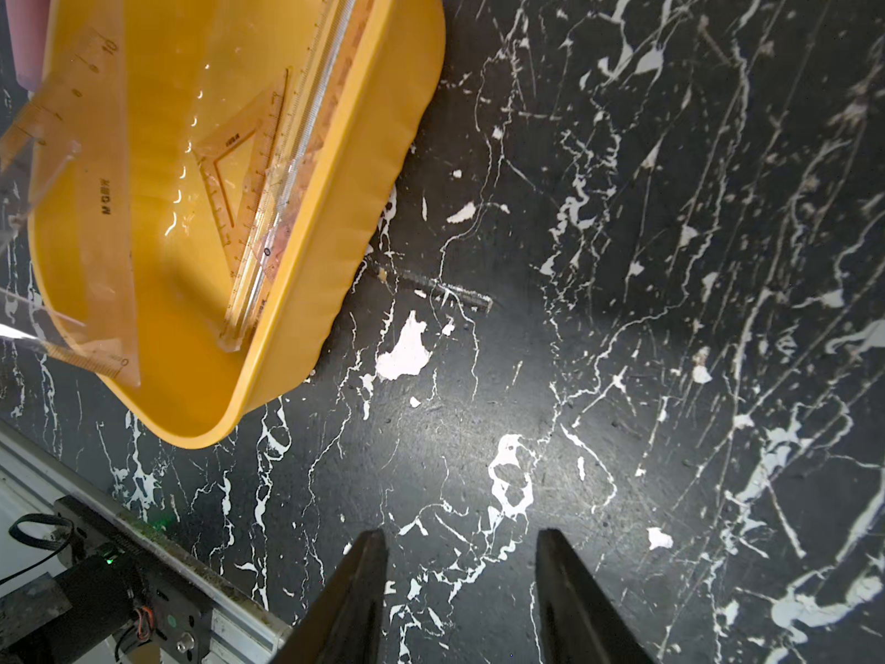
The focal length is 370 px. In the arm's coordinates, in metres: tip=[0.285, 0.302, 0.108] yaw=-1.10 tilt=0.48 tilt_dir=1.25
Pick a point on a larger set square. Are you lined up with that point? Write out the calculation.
Larger set square: at (103, 202)
Spot straight below the gripper: (533, 418)
Gap right in the picture ≈ -0.231 m
Gap up in the picture ≈ 0.105 m
Picture right, in the arm's axes = (cos(yaw), sin(yaw)) = (cos(-1.10), sin(-1.10)) = (0.454, -0.891)
Picture up, in the arm's axes = (-sin(yaw), cos(yaw)) = (0.891, 0.454)
Move = gap right × picture right + gap up × picture up = -0.231 × (0.454, -0.891) + 0.105 × (0.891, 0.454) = (-0.011, 0.253) m
Goal = tip + move = (0.285, 0.302) + (-0.011, 0.253) = (0.274, 0.555) m
Length of the move = √((-0.011)² + 0.253²) = 0.253 m
Lined up (within 0.02 m)? 0.253 ≥ 0.02, so no
